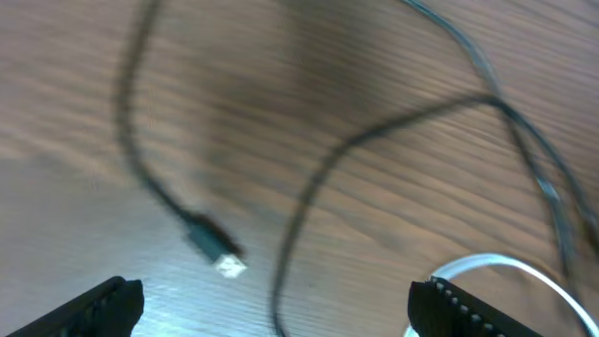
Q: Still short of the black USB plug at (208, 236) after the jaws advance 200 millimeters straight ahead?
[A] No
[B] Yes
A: [A]
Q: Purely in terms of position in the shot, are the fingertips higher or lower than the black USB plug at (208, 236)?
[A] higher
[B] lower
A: [B]
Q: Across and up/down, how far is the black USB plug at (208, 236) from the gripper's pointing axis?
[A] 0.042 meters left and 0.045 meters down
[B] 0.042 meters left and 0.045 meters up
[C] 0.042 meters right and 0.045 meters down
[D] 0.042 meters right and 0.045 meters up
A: [A]
